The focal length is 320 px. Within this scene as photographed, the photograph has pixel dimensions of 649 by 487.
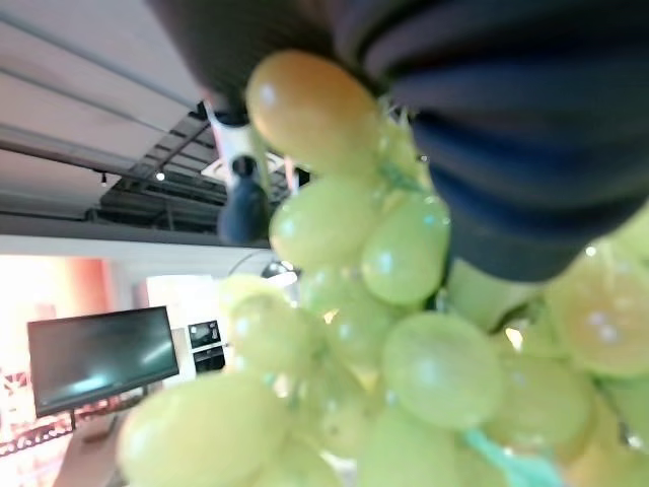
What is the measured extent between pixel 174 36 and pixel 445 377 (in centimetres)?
9.3

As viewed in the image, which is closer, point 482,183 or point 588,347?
point 482,183

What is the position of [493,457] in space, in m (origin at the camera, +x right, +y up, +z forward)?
(0.042, -0.051, 0.082)

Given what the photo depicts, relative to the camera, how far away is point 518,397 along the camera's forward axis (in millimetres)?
79

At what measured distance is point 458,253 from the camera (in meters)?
0.067

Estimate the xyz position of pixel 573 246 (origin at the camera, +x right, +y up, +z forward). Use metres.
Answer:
(0.040, 0.002, 0.052)

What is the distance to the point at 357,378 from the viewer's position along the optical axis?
0.090 m

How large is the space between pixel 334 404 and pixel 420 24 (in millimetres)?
87

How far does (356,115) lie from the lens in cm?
7.7

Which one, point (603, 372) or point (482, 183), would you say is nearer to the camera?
point (482, 183)

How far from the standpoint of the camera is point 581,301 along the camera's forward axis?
3.06 inches

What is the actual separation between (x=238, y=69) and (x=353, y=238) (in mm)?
48

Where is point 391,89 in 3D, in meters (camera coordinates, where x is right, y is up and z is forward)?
(0.011, 0.033, 0.061)

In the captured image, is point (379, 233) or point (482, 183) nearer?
point (482, 183)

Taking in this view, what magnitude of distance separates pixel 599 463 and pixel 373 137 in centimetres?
10.2

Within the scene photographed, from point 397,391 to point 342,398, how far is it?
19 millimetres

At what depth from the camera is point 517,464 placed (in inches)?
3.22

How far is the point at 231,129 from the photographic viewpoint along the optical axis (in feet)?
0.326

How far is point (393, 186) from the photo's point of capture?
8.7cm

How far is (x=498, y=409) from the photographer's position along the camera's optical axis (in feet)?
0.249

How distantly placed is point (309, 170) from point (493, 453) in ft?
0.305
